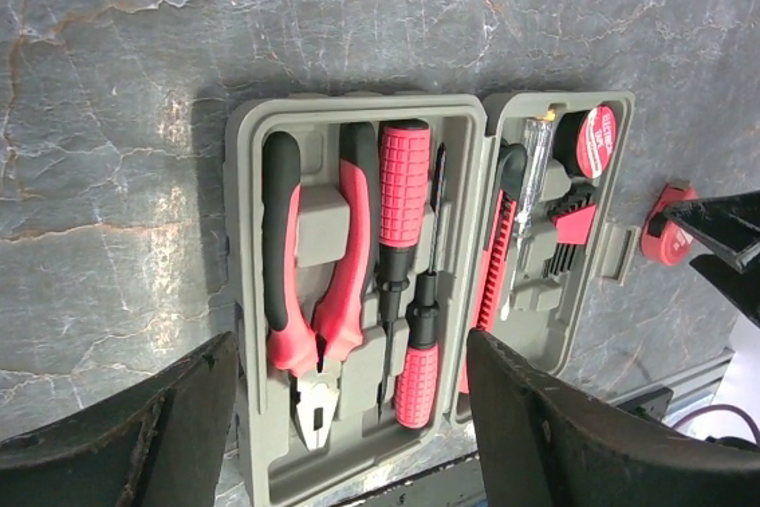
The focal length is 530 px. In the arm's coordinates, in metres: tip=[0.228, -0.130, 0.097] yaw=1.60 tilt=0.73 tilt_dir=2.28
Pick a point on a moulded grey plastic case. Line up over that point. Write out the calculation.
Moulded grey plastic case: at (286, 476)
Going straight down, the gripper lands at: (250, 269)
Gap right in the picture ≈ 0.015 m
Gap up in the picture ≈ -0.127 m
Picture right, in the arm's axes = (cos(yaw), sin(yaw)) = (cos(1.60), sin(1.60)) = (-0.029, 1.000)
Picture up, in the arm's axes = (-sin(yaw), cos(yaw)) = (-1.000, -0.029)
Move = gap right × picture right + gap up × picture up = 0.015 × (-0.029, 1.000) + (-0.127) × (-1.000, -0.029) = (0.127, 0.019) m
Target = tip + move = (0.228, -0.130) + (0.127, 0.019) = (0.355, -0.111) m
Distance to move = √(0.127² + 0.019²) = 0.128 m
Already lined up (within 0.02 m)? 0.128 ≥ 0.02, so no
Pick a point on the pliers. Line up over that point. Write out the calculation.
Pliers: at (312, 350)
Going straight down, the gripper lands at: (250, 269)
Gap right in the picture ≈ 0.027 m
Gap up in the picture ≈ -0.047 m
Picture right, in the arm's axes = (cos(yaw), sin(yaw)) = (cos(1.60), sin(1.60)) = (-0.029, 1.000)
Picture up, in the arm's axes = (-sin(yaw), cos(yaw)) = (-1.000, -0.029)
Move = gap right × picture right + gap up × picture up = 0.027 × (-0.029, 1.000) + (-0.047) × (-1.000, -0.029) = (0.046, 0.028) m
Target = tip + move = (0.228, -0.130) + (0.046, 0.028) = (0.274, -0.102) m
Distance to move = √(0.046² + 0.028²) = 0.054 m
Already lined up (within 0.02 m)? 0.054 ≥ 0.02, so no
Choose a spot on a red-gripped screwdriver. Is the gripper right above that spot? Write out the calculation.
Red-gripped screwdriver: at (417, 382)
Going straight down, the gripper lands at: (250, 269)
Gap right in the picture ≈ 0.092 m
Gap up in the picture ≈ -0.093 m
Picture right, in the arm's axes = (cos(yaw), sin(yaw)) = (cos(1.60), sin(1.60)) = (-0.029, 1.000)
Picture up, in the arm's axes = (-sin(yaw), cos(yaw)) = (-1.000, -0.029)
Move = gap right × picture right + gap up × picture up = 0.092 × (-0.029, 1.000) + (-0.093) × (-1.000, -0.029) = (0.090, 0.095) m
Target = tip + move = (0.228, -0.130) + (0.090, 0.095) = (0.318, -0.035) m
Distance to move = √(0.090² + 0.095²) = 0.131 m
Lined up (within 0.02 m)? 0.131 ≥ 0.02, so no
